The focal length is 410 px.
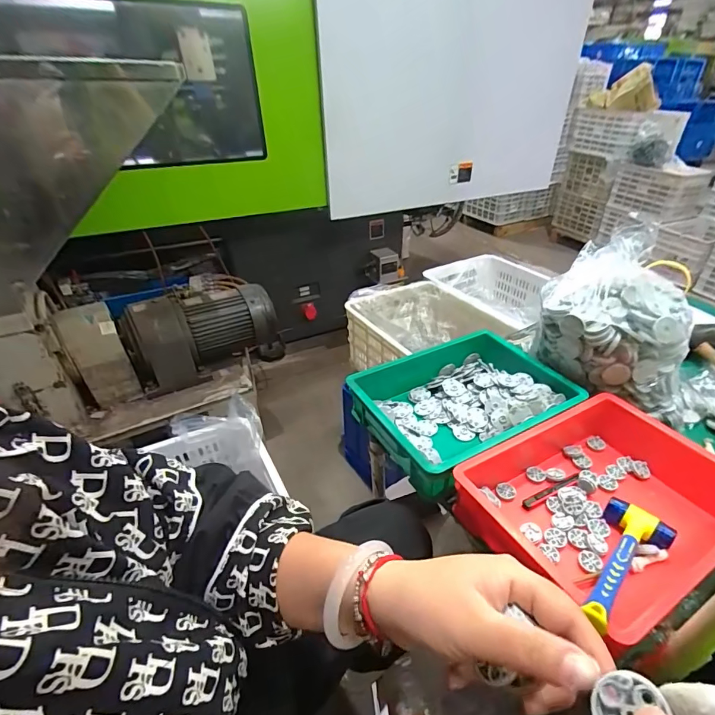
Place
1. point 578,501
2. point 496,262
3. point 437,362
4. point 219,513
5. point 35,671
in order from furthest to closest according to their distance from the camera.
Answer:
point 496,262 > point 437,362 > point 578,501 > point 219,513 > point 35,671

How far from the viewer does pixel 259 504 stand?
1.110 feet

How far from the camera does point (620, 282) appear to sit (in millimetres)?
690

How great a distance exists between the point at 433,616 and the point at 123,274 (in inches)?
89.10

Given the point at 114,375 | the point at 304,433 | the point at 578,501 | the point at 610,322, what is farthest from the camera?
the point at 304,433

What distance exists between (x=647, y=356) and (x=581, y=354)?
10.1 centimetres

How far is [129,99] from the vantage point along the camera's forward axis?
1.128 meters

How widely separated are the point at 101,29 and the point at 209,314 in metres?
1.569

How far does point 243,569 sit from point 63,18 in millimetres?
2729

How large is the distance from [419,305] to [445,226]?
1.432 m

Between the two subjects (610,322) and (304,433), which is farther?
(304,433)

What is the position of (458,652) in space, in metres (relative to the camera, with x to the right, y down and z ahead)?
(0.051, 0.149, 0.190)

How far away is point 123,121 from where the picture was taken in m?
1.030

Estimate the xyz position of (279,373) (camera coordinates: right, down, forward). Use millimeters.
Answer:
(-414, 102, 2301)

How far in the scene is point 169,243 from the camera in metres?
2.027

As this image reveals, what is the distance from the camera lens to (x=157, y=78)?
1036mm

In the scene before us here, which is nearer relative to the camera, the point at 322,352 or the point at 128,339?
the point at 128,339

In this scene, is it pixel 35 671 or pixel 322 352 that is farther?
pixel 322 352

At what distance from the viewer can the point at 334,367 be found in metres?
2.270

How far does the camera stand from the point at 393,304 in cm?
143.4

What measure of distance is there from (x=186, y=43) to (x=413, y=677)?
2330mm

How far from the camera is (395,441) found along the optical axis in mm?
622

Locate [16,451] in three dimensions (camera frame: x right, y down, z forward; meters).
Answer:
(-0.198, 0.056, 0.254)
